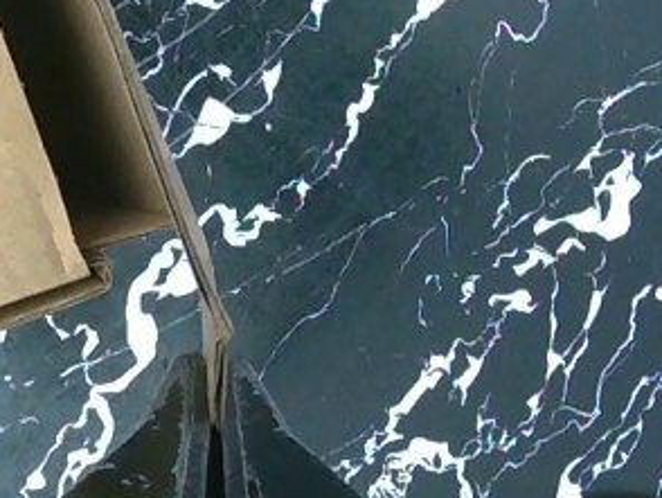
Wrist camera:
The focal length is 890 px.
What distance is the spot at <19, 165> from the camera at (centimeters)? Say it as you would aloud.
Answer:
Fourteen centimetres
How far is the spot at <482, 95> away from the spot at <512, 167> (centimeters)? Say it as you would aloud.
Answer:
Three centimetres
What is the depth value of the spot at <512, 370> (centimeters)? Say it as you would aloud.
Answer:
Forty-one centimetres
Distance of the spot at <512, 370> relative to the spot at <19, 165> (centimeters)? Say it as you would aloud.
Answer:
Thirty centimetres
